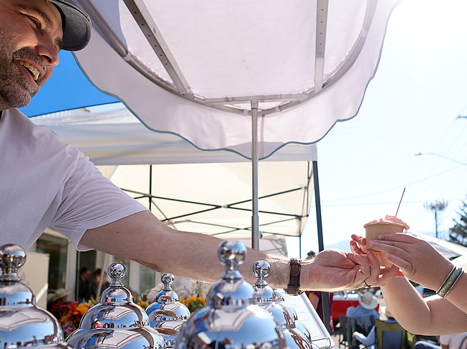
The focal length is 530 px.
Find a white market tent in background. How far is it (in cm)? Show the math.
Position in the image: (191, 174)
Edge pixels: (34, 121), (307, 215)
Apparent span = √((307 - 34)² + (215 - 121)²) = 289 px
Physical span ≈ 204.4 cm
Depth = focal length · physical span / apparent span = 530 · 204.4 / 289 = 374.9 cm
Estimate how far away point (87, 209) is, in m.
1.045
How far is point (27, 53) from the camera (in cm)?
91.9
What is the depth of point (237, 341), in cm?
47.3
